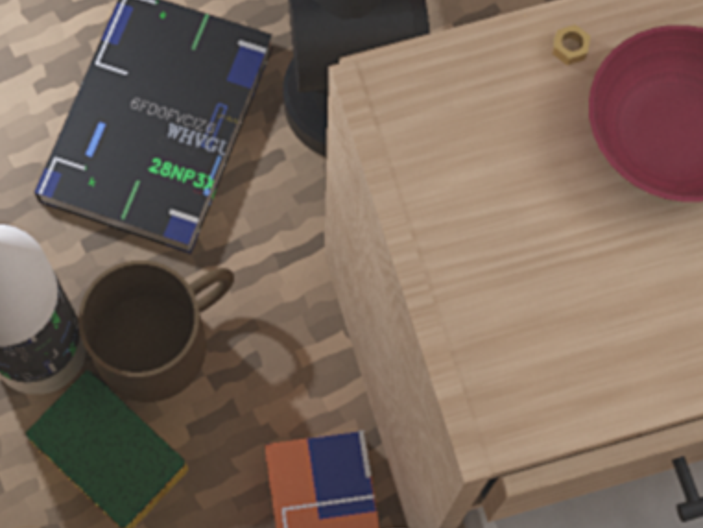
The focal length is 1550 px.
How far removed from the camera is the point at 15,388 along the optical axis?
119.4cm

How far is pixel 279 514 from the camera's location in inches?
45.17

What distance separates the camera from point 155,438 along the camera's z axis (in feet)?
3.801

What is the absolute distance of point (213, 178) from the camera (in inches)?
48.43

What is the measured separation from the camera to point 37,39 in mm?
1290

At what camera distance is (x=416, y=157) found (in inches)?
34.81

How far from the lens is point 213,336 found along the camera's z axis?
1216 mm

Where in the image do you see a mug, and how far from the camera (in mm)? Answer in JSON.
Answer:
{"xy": [148, 327], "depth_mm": 1213}

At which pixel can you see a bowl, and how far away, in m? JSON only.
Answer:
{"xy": [685, 113], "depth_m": 0.892}

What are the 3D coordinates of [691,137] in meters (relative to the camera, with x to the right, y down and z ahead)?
(0.192, -0.072, 0.888)

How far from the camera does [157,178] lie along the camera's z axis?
1229 millimetres
